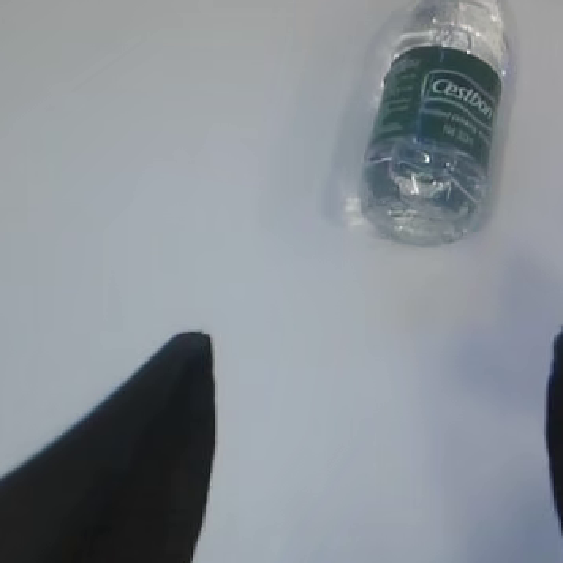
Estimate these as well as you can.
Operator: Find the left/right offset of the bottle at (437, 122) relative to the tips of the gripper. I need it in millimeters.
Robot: Right by 30 mm.
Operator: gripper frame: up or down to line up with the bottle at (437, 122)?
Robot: Down.
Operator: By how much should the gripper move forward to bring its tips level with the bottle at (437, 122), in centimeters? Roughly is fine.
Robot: 25 cm.
